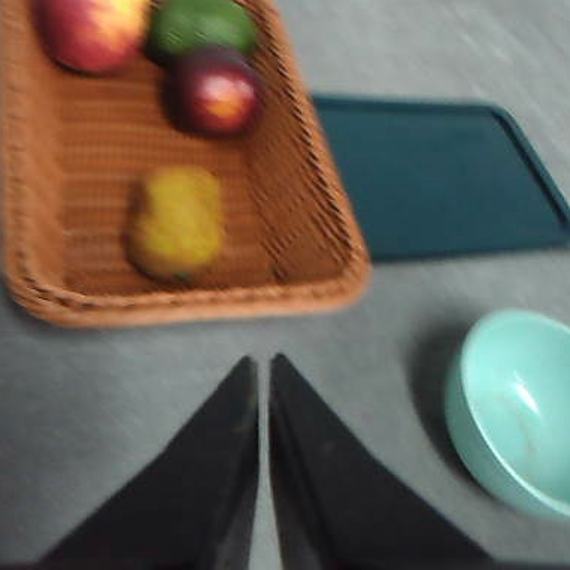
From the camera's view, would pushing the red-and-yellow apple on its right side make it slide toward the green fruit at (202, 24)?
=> no
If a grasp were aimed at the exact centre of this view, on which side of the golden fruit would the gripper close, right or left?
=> right
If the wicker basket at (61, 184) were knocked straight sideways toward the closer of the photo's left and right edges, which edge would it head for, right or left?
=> left
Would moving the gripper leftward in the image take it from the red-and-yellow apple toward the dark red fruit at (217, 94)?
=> no
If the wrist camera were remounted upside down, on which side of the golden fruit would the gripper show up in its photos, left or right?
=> left
